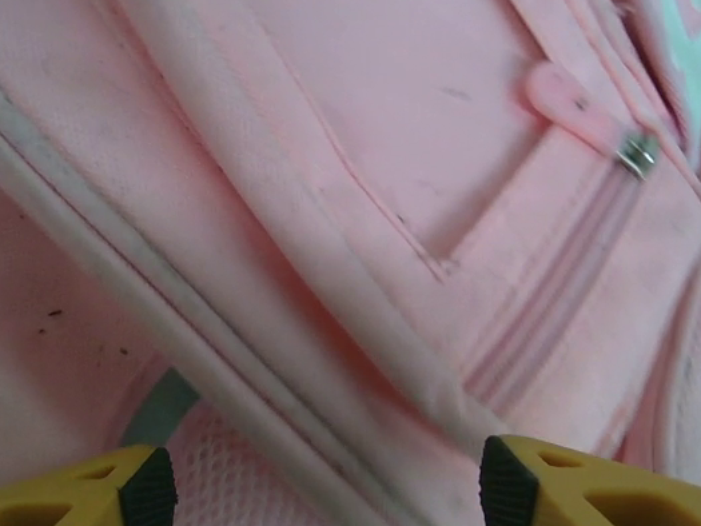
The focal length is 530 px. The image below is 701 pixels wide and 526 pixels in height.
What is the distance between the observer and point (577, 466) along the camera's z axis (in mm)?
78

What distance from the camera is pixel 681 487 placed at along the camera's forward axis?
0.236 feet

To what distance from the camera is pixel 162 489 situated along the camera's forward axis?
8.7 centimetres

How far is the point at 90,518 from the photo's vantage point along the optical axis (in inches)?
2.50

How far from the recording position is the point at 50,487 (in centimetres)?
7.1
